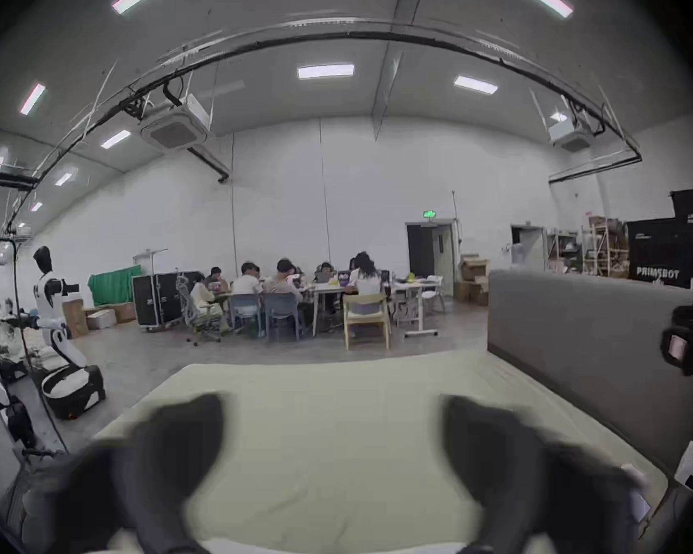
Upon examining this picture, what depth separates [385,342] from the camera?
314.1 cm

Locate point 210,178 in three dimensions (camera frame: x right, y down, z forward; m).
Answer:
(-3.923, -2.962, 5.791)

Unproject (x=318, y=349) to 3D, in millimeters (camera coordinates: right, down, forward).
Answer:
(-374, 968, 3042)

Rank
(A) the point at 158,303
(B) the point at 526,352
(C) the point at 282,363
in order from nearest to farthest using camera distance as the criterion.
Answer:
(B) the point at 526,352, (C) the point at 282,363, (A) the point at 158,303

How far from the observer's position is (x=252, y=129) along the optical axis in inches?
227.92

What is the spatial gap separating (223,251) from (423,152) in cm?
633.0

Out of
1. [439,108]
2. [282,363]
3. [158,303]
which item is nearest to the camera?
[282,363]

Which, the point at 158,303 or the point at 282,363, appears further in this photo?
the point at 158,303

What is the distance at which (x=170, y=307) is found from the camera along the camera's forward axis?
4.336 metres

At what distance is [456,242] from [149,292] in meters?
7.792

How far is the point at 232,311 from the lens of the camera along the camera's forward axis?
10.888 feet

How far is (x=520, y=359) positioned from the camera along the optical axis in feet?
3.210

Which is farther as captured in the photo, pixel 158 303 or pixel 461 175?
pixel 461 175

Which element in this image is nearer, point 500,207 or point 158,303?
point 158,303

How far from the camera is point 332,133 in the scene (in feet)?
19.409

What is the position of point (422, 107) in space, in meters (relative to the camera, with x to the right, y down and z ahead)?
(2.206, -4.863, 5.397)

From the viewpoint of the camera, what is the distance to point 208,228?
5854mm

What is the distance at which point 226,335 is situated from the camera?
148.48 inches

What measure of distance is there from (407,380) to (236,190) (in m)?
6.540

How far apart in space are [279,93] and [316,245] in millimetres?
4089

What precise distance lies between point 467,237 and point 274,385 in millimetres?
6663

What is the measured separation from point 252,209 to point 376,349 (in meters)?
5.047

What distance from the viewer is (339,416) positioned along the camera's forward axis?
2.668 feet
